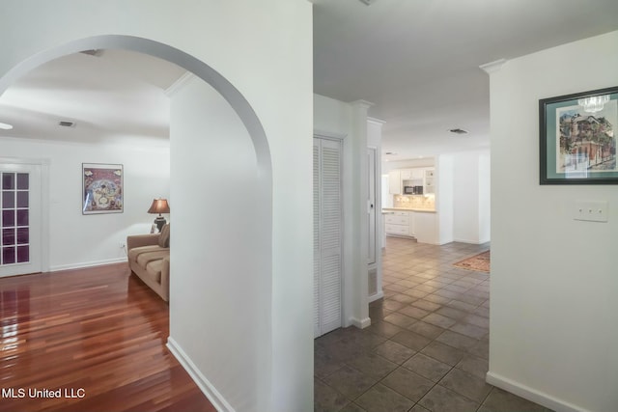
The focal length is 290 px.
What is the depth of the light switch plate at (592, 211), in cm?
182.8
